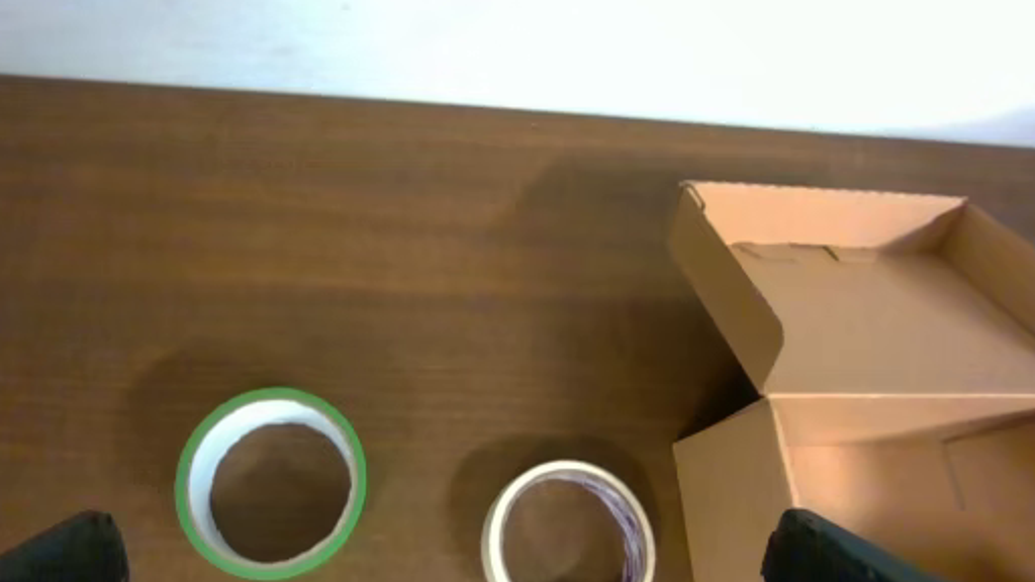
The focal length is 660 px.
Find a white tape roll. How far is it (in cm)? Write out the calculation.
Location: (575, 471)
Edges: (482, 551), (653, 551)
Span in the image = 653 - 482 = 171 px
Physical span ≈ 9.3 cm
Depth = focal length × physical span / span in the image = 660 × 9.3 / 171 = 35.9 cm
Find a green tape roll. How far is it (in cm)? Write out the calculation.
Location: (273, 407)
Edges: (270, 389), (270, 580)
Span in the image = 580 - 389 = 191 px
Physical span ≈ 8.9 cm
Depth = focal length × physical span / span in the image = 660 × 8.9 / 191 = 30.8 cm
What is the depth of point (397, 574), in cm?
35.1
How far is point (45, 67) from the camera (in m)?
0.431
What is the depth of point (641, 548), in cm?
35.2
